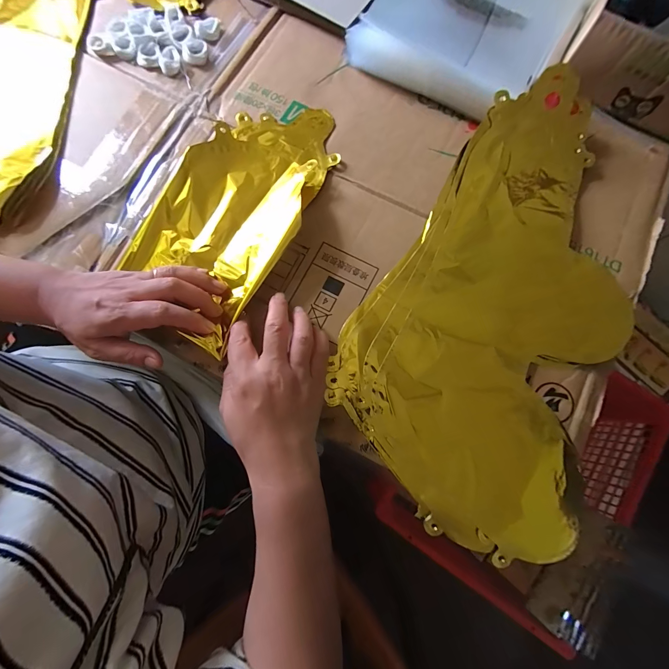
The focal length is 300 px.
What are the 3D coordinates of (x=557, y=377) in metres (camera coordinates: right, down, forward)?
(0.215, 0.041, 0.289)

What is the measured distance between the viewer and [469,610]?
96.1 centimetres

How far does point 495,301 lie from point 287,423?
0.756 ft

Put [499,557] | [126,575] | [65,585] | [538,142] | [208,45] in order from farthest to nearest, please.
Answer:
[208,45] → [538,142] → [499,557] → [126,575] → [65,585]

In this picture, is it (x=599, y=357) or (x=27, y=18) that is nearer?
(x=599, y=357)

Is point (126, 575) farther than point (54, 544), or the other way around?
point (126, 575)

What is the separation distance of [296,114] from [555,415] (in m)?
0.421

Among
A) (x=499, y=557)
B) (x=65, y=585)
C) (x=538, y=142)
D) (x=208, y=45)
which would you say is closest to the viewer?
(x=65, y=585)

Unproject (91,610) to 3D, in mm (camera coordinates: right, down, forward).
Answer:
(-151, 172, 187)

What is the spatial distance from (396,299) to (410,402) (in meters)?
0.100

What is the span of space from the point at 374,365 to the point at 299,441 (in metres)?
0.098

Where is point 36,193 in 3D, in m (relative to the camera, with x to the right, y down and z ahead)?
(-0.316, -0.150, 0.319)

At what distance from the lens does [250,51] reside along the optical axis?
368 mm

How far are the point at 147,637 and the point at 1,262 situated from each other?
0.323 meters

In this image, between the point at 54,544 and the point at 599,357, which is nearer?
the point at 54,544

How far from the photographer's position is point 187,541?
415 millimetres

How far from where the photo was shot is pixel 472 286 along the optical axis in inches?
11.86

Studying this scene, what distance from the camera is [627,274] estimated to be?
311 millimetres

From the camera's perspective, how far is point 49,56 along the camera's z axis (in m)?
0.398

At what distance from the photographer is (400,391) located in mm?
281

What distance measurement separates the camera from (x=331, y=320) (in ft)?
0.983

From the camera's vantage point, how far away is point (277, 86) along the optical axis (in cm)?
35.5

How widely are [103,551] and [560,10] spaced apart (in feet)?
2.322
